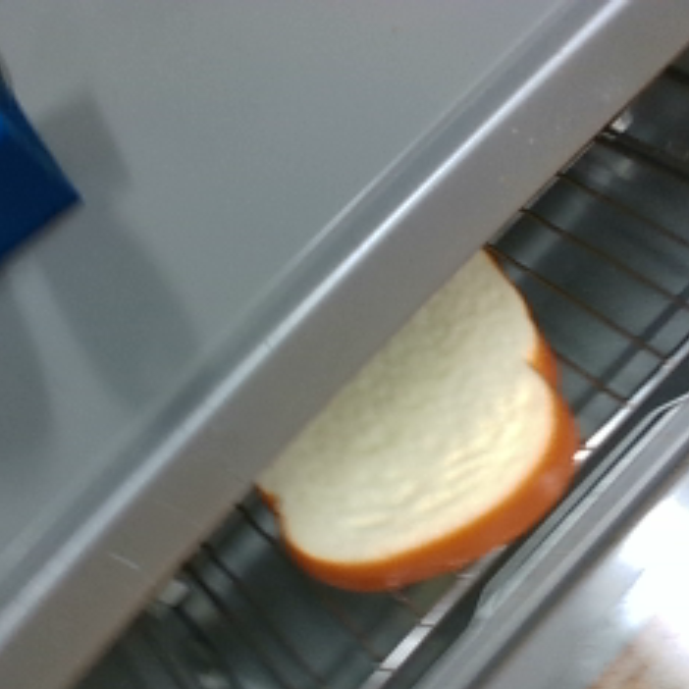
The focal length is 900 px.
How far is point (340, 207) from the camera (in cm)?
20.3
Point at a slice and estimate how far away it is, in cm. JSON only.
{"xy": [437, 454], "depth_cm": 26.5}
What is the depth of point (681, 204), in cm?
36.3
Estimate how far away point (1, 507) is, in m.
0.207
